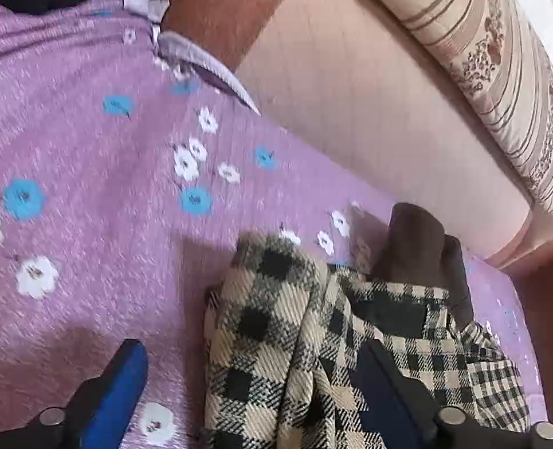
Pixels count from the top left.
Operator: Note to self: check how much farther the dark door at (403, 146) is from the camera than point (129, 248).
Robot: This photo doesn't show any dark door.
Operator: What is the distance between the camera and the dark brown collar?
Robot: 279 millimeters
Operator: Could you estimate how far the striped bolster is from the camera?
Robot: 329 millimeters
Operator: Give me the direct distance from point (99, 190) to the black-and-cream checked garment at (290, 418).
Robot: 146 millimeters
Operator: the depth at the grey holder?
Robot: The camera can't see the grey holder from here.
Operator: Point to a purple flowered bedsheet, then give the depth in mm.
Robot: (27, 328), 112 millimeters
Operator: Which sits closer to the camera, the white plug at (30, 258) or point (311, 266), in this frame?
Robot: No white plug in view, so I can't say.
